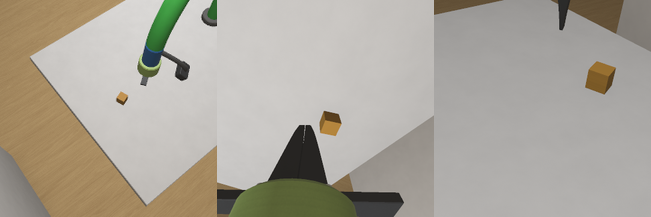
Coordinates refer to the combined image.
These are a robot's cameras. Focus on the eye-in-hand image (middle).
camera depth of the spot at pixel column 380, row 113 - 26.8 cm
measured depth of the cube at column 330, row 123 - 23.1 cm
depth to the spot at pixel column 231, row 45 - 17.7 cm
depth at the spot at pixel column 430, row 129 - 60.7 cm
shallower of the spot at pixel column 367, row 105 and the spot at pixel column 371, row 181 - the spot at pixel column 367, row 105
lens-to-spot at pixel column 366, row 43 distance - 19.7 cm
